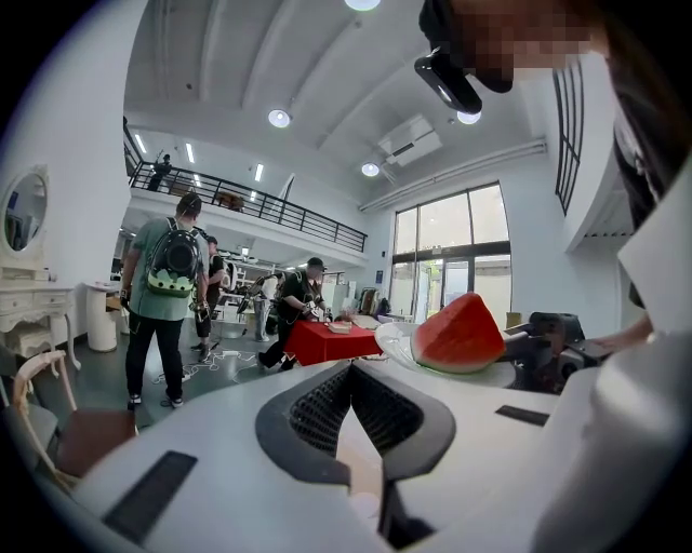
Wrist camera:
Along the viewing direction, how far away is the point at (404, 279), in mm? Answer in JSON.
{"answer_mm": 4940}
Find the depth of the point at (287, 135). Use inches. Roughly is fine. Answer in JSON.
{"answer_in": 161}
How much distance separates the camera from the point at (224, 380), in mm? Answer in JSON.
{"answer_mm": 1307}
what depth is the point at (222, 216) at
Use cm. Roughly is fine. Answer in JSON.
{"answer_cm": 331}
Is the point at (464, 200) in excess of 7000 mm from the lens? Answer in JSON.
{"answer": false}
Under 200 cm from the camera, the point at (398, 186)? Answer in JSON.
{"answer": false}
